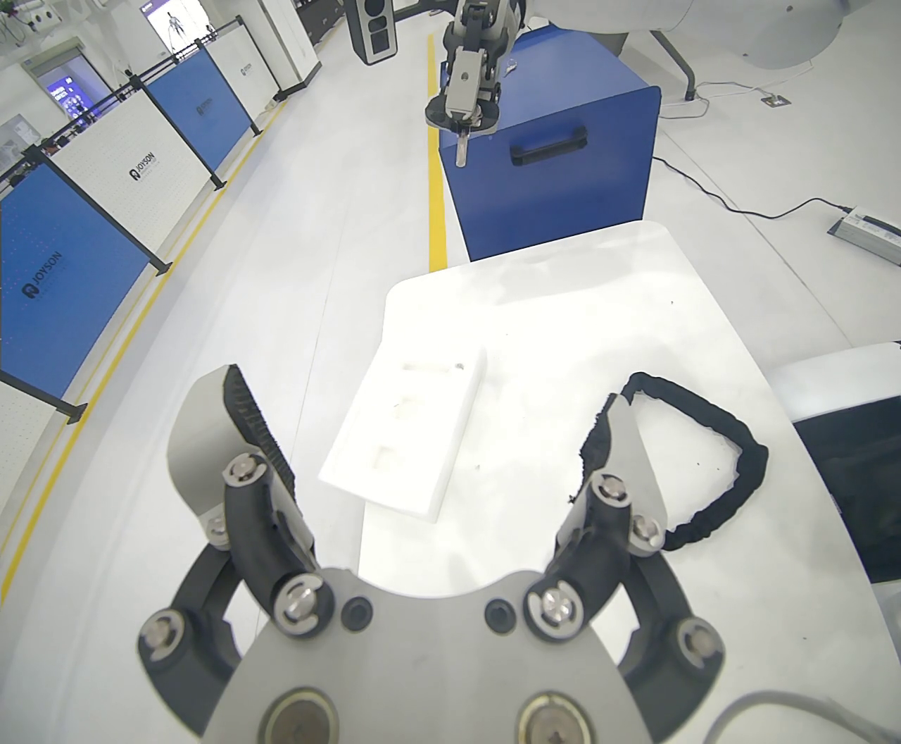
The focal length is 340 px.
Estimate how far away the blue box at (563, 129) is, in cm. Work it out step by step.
Real span ≈ 40.8 cm
Edges: (442, 160), (659, 106)
Apparent span = sqrt((659 - 442)^2 + (160 - 106)^2) = 224 px
Distance = focal length * real span / apparent span = 340 * 40.8 / 224 = 61.9 cm
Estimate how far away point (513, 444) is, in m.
0.513
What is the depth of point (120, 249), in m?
2.533
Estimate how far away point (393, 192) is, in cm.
228.1
